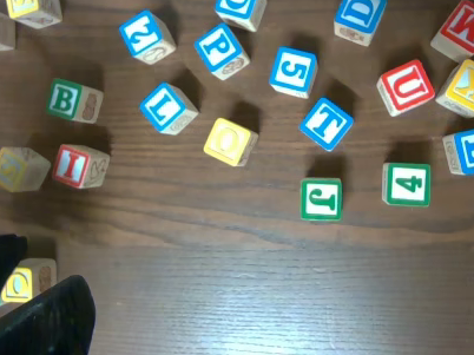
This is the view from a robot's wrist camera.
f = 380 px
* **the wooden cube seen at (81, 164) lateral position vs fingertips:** Left by 161 mm
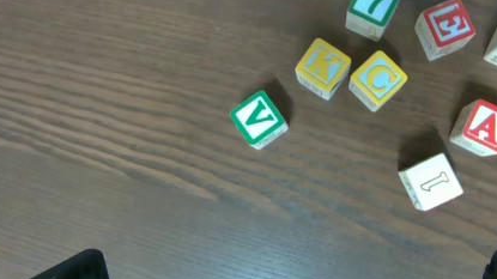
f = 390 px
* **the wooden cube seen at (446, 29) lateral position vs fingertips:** Right by 108 mm
